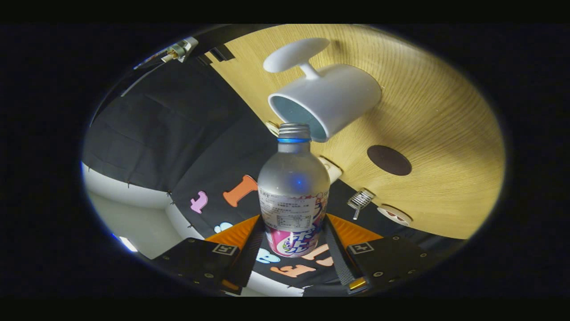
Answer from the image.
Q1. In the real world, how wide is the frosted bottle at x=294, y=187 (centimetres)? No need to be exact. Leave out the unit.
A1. 6

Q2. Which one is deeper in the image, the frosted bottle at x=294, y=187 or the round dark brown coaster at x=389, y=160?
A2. round dark brown coaster

